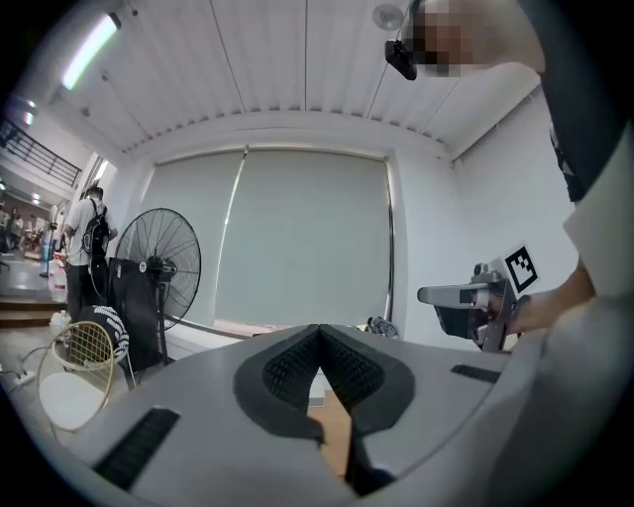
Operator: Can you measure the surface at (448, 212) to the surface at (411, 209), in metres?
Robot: 0.538
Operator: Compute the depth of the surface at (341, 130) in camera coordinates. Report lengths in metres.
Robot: 1.334
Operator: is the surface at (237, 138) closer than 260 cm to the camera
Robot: Yes.
